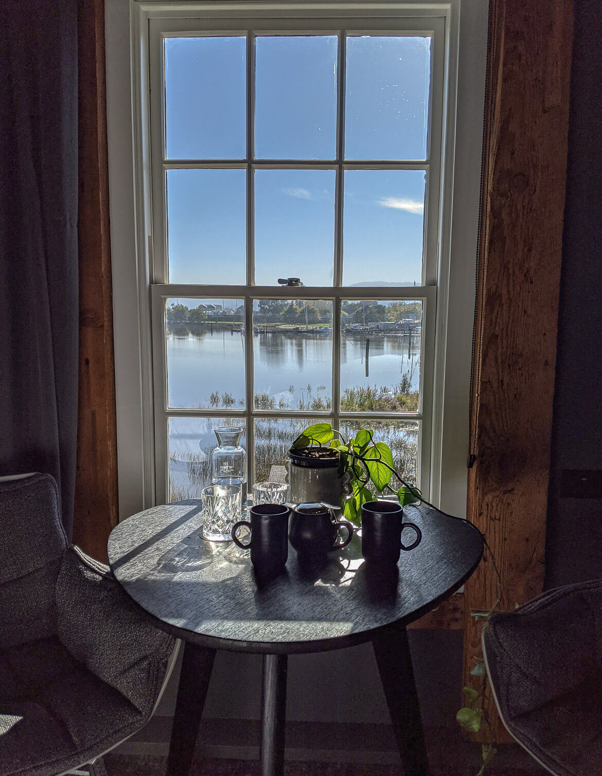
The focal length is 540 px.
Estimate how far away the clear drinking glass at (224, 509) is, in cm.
127.3
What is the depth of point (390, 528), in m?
1.074
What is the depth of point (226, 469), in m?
1.535
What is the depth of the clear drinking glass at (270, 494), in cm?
135.1
